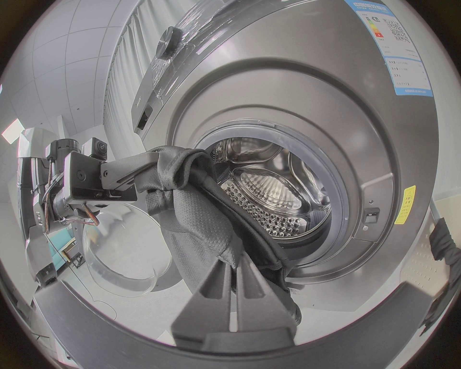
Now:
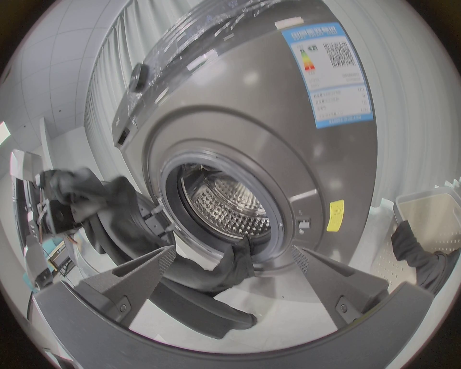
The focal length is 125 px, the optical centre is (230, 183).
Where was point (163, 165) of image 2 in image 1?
[194, 144]
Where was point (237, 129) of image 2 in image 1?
[305, 88]
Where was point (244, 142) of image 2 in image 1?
[313, 105]
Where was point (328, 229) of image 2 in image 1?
[396, 221]
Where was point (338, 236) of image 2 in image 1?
[401, 232]
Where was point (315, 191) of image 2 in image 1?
[390, 174]
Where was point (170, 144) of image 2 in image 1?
[204, 117]
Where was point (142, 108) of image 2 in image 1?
[171, 76]
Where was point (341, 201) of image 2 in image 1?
[414, 187]
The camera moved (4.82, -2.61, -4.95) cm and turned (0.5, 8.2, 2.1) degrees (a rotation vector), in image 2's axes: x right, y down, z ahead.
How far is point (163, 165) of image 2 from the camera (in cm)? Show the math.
In image 1: (194, 144)
Lens distortion: too large to triangulate
Depth by eye ≈ 26.5 cm
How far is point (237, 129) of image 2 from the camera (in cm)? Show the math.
In image 1: (305, 88)
Lens distortion: too large to triangulate
Depth by eye ≈ 15.4 cm
